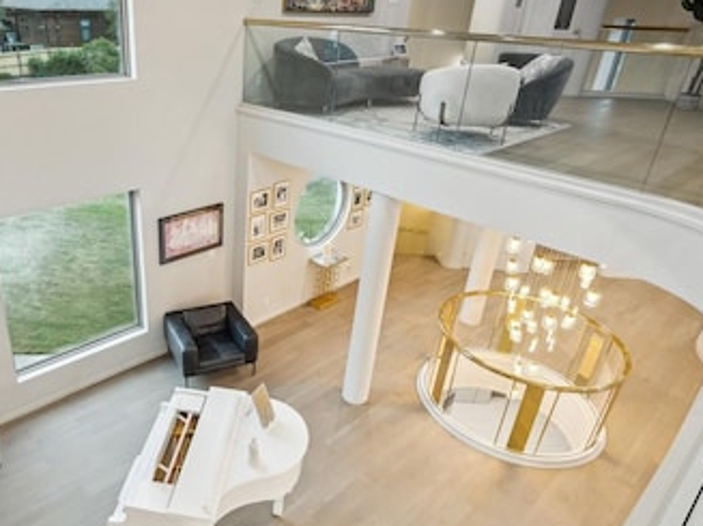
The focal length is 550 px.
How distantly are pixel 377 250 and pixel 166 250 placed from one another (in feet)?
8.10

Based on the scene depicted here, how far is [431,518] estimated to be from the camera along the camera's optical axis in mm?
5476

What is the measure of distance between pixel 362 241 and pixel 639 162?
5252 mm

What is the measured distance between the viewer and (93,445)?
540 cm

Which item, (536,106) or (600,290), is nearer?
(536,106)

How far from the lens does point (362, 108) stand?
19.6 feet

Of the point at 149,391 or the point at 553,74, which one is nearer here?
the point at 553,74

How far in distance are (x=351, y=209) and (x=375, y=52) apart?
11.3ft

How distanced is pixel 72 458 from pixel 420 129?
187 inches

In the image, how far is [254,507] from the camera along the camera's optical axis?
16.9ft

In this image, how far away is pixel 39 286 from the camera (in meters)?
8.02

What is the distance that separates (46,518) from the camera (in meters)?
4.55

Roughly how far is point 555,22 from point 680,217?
166 inches

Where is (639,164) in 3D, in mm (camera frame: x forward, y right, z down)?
(4564, 2007, -722)

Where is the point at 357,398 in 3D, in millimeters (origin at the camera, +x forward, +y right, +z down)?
(6740, 5, 1613)

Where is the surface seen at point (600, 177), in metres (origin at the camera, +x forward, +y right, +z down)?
(4.64, 1.78, -0.65)

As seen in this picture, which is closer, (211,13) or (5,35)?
(5,35)

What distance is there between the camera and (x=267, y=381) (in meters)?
6.94

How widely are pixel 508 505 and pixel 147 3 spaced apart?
6.04 meters

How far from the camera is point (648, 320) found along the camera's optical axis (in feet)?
31.8

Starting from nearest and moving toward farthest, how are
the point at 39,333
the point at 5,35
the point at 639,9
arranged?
the point at 5,35 → the point at 39,333 → the point at 639,9

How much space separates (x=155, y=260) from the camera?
20.6 ft

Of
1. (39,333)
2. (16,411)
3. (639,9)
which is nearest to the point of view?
(16,411)
